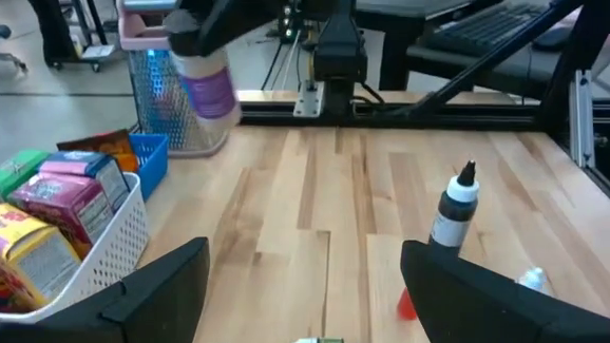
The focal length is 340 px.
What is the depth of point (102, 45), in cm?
391.9
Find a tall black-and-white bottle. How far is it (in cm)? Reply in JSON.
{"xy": [454, 211], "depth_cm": 34.6}
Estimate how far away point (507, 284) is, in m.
0.074
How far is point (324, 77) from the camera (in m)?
0.604
